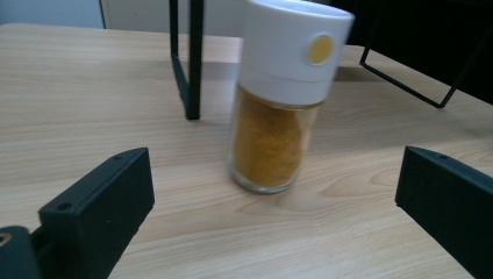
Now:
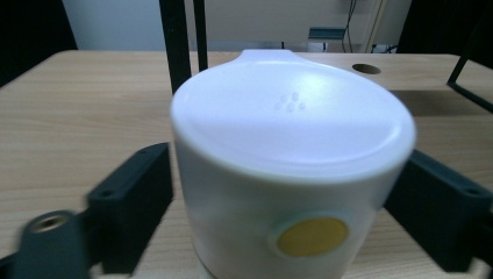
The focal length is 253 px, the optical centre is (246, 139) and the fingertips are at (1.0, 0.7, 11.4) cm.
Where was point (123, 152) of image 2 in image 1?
[123, 101]
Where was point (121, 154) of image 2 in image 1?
[121, 101]
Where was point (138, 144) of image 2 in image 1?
[135, 96]
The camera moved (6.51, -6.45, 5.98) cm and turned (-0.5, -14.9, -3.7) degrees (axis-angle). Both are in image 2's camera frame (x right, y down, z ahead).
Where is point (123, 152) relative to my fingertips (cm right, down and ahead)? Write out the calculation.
Match in image 1: (123, 101)
Lens distortion: small
Corrected for the turn = (123, 101) rotated by (0.5, 14.9, 3.7) degrees = (199, 97)
Parallax in x = 199 - 123 = 76 px
Pixels from centre = 199 - 246 = -47 px
Depth = (focal length * move right - pixels from centre * move ahead) / parallax = (253 * 6.51 - (-47) * 5.98) / 76 = (1647.03 - (-281.06)) / 76 = 1928.09 / 76 = 25.4 cm
Right of the camera = (x - centre x) * depth / focal length = (123 - 246) * 25.4 / 253 = -12.3 cm
Down from the camera = (y - centre y) * depth / focal length = (152 - 139) * 25.4 / 253 = 1.3 cm
Offset = (right, down, depth) - fingertips = (-12.3, 1.3, 25.4) - (1.0, 0.7, 11.4) = (-13.3, 0.6, 14.0) cm
Would the fingertips close on that exact spot? no
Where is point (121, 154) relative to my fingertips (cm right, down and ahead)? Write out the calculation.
Match in image 1: (121, 101)
Lens distortion: small
Corrected for the turn = (121, 101) rotated by (0.5, 14.9, 3.7) degrees = (197, 97)
Parallax in x = 197 - 121 = 76 px
Pixels from centre = 197 - 246 = -49 px
Depth = (focal length * move right - pixels from centre * move ahead) / parallax = (253 * 6.51 - (-49) * 5.98) / 76 = (1647.03 - (-293.02)) / 76 = 1940.05 / 76 = 25.5 cm
Right of the camera: about -12.7 cm
Down from the camera: about 1.4 cm
Offset = (right, down, depth) - fingertips = (-12.7, 1.4, 25.5) - (1.0, 0.7, 11.4) = (-13.7, 0.7, 14.1) cm
Would the fingertips close on that exact spot? no
